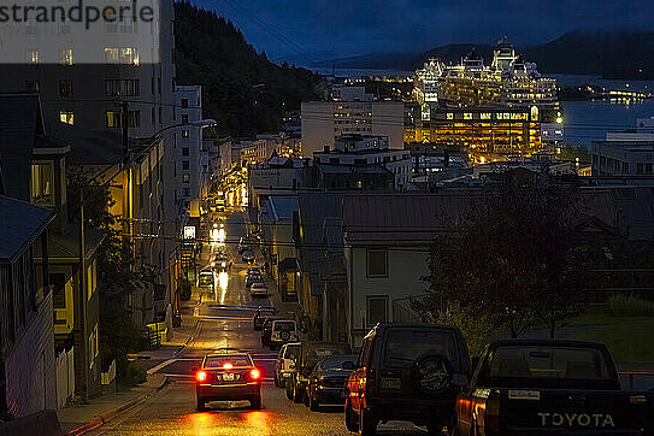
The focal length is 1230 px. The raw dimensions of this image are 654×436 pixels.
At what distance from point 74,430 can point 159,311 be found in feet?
155

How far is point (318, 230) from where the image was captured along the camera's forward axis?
72.9 meters

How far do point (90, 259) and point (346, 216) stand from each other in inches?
836

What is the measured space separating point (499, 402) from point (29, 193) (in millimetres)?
20146

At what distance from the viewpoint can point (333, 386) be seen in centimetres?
2738

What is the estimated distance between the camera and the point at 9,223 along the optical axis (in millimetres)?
23141

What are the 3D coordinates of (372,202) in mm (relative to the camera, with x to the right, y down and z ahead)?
(2102, -691, 56511)

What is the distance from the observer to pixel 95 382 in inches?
1504

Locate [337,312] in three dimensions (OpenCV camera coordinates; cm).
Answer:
(56, 487, 6338)

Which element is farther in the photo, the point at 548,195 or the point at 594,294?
the point at 594,294

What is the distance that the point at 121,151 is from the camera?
55937mm

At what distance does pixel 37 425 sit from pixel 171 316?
199ft

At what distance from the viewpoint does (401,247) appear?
5510 cm

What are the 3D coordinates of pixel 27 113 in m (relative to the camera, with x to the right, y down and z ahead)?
(-7.52, -2.61, 30.95)

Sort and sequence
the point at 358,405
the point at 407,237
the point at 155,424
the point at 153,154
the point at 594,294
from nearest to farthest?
1. the point at 358,405
2. the point at 155,424
3. the point at 594,294
4. the point at 407,237
5. the point at 153,154

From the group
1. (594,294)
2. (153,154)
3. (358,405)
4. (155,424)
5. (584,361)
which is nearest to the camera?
(584,361)

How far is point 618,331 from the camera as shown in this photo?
131 feet

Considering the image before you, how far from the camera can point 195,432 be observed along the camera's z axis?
21.3 meters

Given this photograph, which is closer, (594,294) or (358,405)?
(358,405)

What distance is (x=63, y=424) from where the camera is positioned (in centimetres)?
2723

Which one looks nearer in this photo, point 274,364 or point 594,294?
point 594,294

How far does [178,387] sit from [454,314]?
15.3 meters

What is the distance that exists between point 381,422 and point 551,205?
1690 cm
